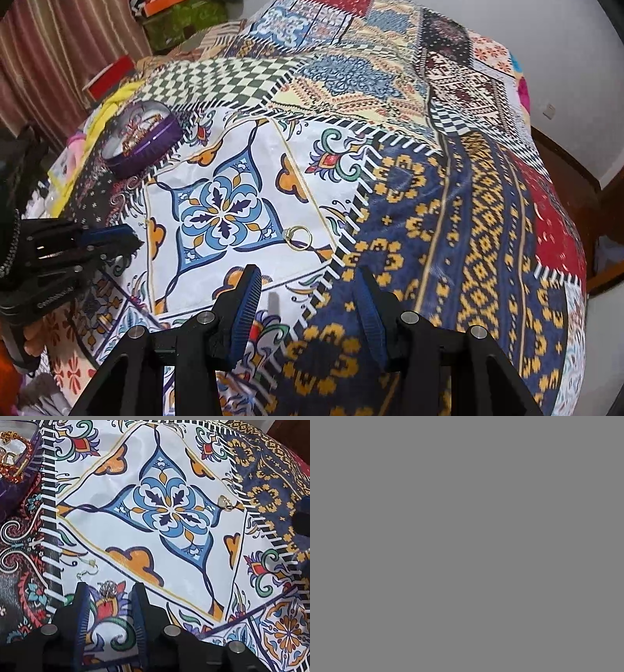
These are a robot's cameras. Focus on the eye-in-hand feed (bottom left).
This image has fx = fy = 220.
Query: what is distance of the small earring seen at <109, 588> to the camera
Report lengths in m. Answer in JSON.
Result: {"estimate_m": 0.123}
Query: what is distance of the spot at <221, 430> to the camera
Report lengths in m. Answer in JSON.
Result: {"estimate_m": 0.242}
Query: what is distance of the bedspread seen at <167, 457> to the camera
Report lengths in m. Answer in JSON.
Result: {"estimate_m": 0.188}
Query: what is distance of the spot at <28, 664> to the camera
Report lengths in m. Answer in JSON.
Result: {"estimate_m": 0.053}
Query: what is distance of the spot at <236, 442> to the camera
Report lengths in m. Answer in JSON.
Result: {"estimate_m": 0.245}
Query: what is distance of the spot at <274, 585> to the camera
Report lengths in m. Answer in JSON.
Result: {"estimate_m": 0.170}
